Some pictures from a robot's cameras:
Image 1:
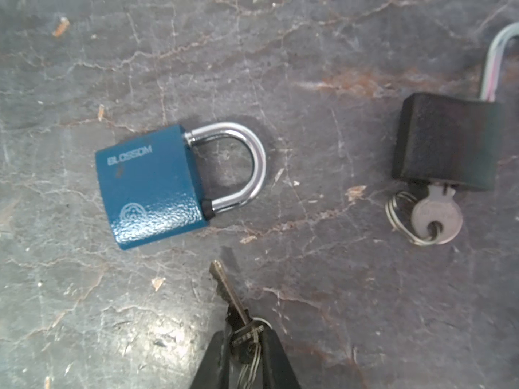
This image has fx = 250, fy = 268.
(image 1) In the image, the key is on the right.
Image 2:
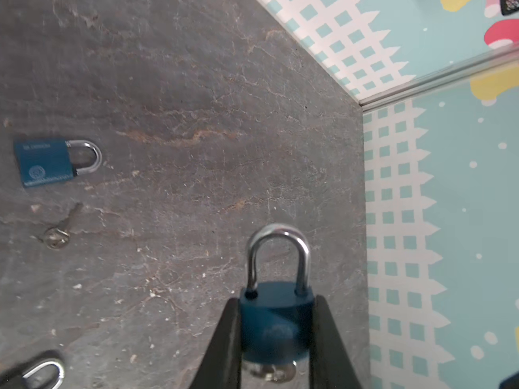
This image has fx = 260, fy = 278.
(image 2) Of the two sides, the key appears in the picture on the left.
